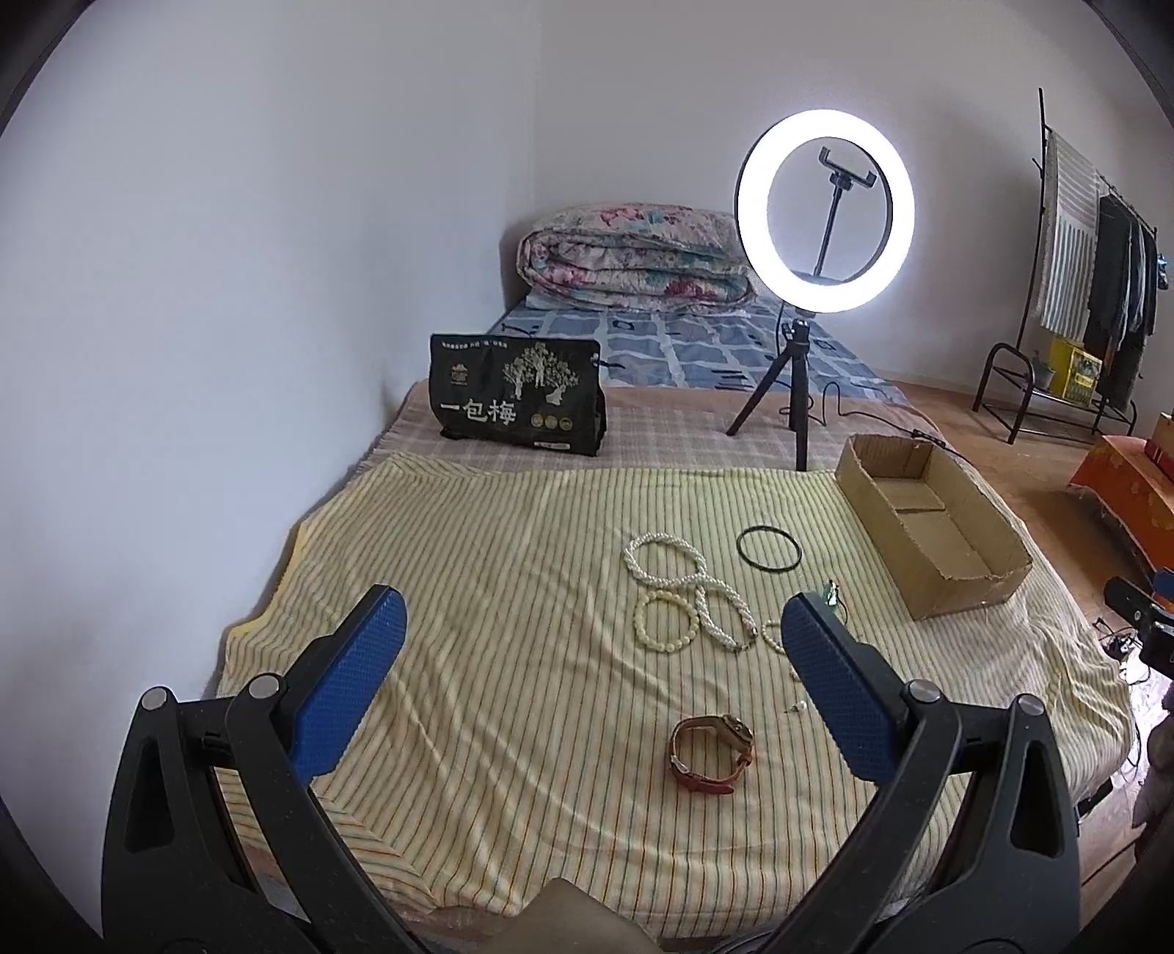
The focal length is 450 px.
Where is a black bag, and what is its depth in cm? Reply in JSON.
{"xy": [519, 396], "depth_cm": 56.9}
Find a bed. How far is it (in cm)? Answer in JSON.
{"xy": [455, 822], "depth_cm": 21.3}
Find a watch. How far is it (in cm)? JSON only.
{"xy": [709, 752], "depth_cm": 26.3}
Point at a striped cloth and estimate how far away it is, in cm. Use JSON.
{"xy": [513, 558], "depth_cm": 42.3}
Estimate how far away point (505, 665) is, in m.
0.325
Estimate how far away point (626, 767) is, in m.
0.256
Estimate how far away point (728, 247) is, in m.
1.141
